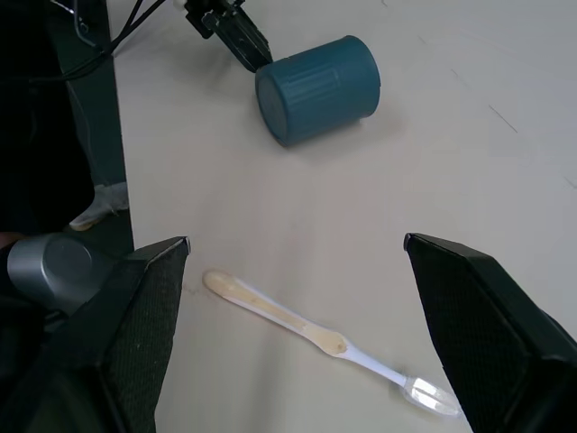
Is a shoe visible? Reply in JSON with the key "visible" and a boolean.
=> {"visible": true}
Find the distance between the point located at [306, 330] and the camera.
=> 9.6 inches.
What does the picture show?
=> A robot gripper's dark jaws are over a pale table with a long, thin white and tan utensil and a blue cup on its side, while another gripper is near the cup.
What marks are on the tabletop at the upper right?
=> Thin dark scratch-like lines
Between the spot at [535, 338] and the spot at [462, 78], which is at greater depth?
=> The spot at [462, 78].
